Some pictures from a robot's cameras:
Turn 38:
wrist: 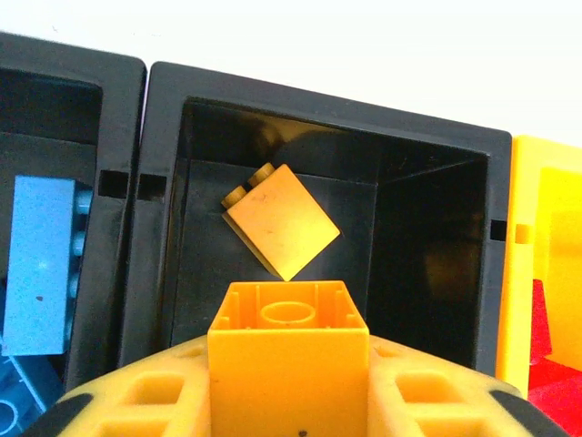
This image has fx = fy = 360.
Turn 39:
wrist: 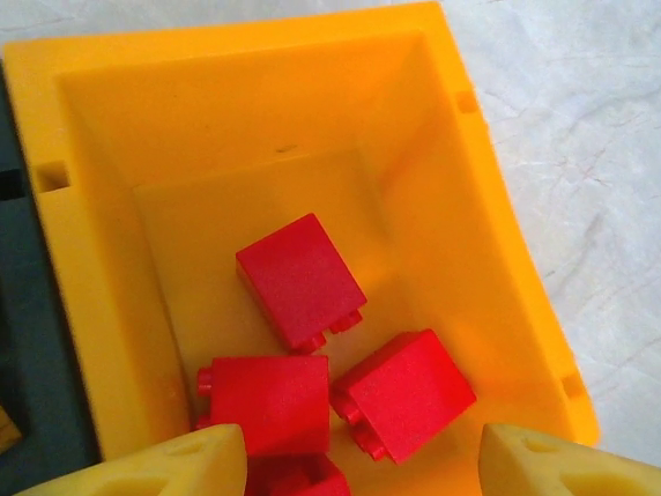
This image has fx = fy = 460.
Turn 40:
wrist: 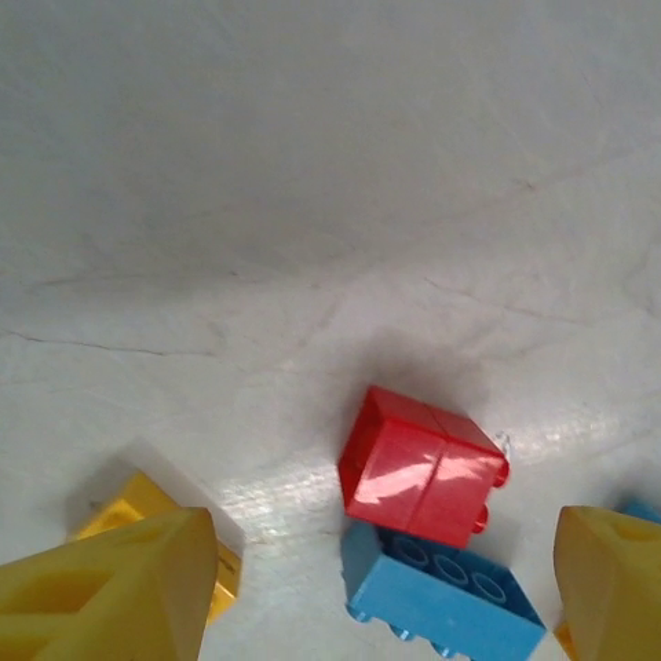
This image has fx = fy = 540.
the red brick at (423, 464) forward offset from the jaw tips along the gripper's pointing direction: 53 mm.
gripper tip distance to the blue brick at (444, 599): 86 mm.
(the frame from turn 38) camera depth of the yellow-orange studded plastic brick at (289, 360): 68 mm.
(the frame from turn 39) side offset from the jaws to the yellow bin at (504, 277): 43 mm to the right.
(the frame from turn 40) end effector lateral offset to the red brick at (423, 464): 11 mm to the right.
